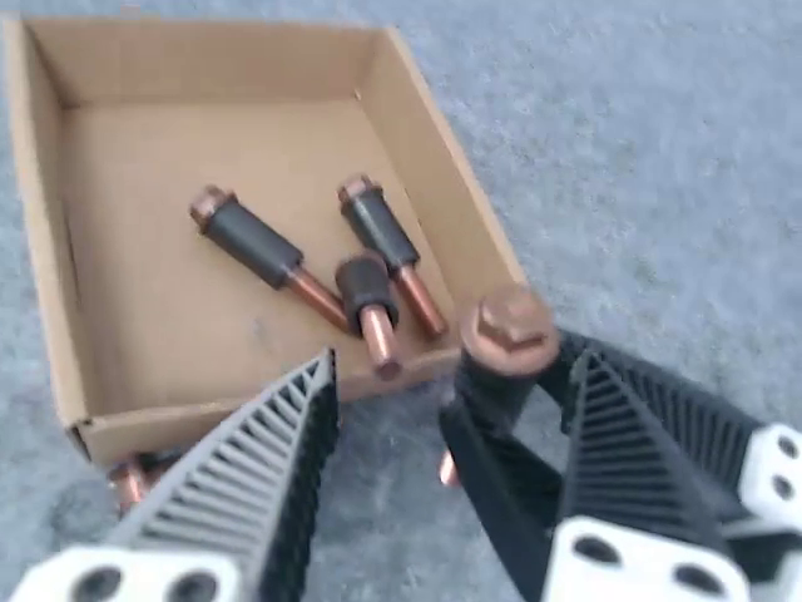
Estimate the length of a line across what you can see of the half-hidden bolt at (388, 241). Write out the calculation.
Real size ≈ 7.1 cm
Edge pixels: (348, 180), (447, 328)
Size in pixels = √((447 - 348)² + (328 - 180)²) = 178 px
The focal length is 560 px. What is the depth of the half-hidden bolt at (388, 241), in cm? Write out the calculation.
Distance = focal length · real size / size in pixels = 560 · 7.1 / 178 = 22.3 cm
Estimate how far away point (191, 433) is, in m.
0.156
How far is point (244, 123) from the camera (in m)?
0.247
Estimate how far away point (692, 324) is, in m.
0.271
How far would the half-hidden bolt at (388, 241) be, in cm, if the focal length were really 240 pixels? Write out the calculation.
Distance = focal length · real size / size in pixels = 240 · 7.1 / 178 = 9.6 cm
